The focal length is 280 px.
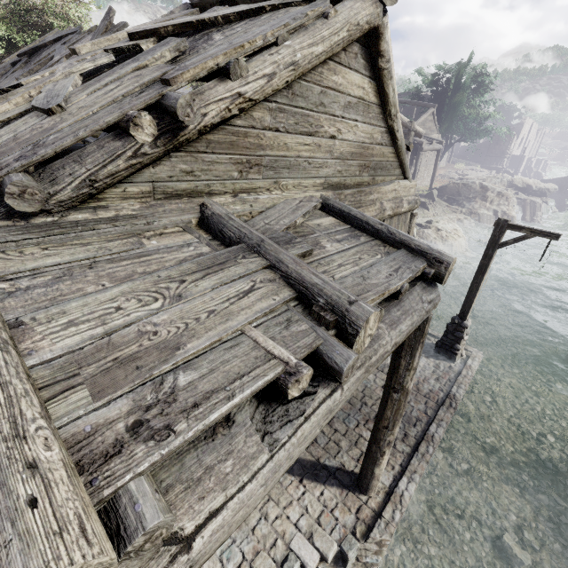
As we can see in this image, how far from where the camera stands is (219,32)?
3648 mm

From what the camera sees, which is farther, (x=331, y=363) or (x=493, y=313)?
(x=493, y=313)

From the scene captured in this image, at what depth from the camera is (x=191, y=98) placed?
8.15 ft

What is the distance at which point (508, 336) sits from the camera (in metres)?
13.2

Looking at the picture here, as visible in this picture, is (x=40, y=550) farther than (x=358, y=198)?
No

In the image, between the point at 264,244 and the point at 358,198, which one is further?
the point at 358,198

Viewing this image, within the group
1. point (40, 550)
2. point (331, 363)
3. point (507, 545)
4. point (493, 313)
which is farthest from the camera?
point (493, 313)

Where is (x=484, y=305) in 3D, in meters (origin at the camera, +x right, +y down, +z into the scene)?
(10.77, 1.17, 15.28)

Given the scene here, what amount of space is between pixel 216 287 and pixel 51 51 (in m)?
12.1

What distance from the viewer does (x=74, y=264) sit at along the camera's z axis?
2.23m

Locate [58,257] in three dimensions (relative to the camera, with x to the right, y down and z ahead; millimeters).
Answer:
(-1760, -204, 2213)

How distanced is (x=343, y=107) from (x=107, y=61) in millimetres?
3277

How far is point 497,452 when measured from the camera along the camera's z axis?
8320 mm

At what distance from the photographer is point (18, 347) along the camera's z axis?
1586 mm

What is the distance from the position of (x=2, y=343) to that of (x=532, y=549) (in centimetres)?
1029

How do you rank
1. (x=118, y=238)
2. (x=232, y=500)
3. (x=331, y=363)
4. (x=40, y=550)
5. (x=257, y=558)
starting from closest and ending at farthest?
(x=40, y=550) → (x=232, y=500) → (x=331, y=363) → (x=118, y=238) → (x=257, y=558)

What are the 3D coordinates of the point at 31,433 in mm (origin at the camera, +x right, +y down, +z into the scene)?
(-1044, 619, 1175)

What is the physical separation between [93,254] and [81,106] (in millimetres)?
1482

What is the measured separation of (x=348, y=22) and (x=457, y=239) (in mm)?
22165

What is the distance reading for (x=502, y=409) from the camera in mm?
9625

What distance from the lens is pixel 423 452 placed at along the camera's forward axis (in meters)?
6.99

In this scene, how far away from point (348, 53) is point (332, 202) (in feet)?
6.52

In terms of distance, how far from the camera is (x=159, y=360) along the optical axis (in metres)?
1.70
